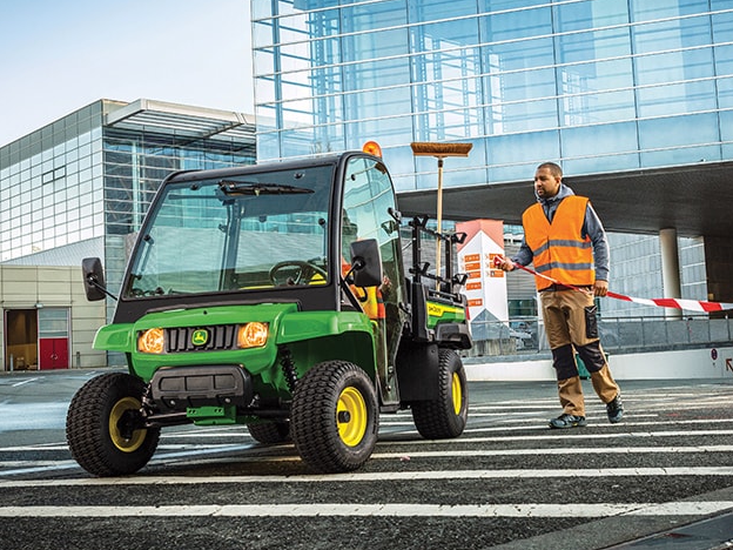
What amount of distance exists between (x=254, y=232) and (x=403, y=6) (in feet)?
105

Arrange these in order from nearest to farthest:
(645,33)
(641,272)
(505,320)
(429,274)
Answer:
(429,274) < (505,320) < (645,33) < (641,272)

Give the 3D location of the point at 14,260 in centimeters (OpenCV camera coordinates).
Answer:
(-2604, -109, 7486)

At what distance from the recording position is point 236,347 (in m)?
5.52

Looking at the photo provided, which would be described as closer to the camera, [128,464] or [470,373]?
[128,464]

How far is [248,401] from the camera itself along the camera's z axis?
548cm

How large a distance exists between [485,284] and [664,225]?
25.5m

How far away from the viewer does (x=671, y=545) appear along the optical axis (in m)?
3.10

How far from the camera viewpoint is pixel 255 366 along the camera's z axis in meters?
5.49

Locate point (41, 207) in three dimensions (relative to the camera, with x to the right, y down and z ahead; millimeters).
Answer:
(-23013, -4795, 71557)

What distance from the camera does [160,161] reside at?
65.4 meters

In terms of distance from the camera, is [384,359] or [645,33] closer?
[384,359]

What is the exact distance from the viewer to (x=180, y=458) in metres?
7.02

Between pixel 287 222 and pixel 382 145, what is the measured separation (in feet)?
101

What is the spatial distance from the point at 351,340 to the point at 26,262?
2802 inches

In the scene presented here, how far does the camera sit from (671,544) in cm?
311

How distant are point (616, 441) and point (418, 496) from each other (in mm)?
2291

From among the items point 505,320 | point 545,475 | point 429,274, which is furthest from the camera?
point 505,320

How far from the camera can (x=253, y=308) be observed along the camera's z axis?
5708 mm

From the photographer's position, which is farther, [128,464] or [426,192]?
[426,192]

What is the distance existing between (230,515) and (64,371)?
1841 inches

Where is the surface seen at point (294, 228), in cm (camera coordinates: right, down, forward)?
(-46, -30, 636)

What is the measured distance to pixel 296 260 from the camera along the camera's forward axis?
6118mm
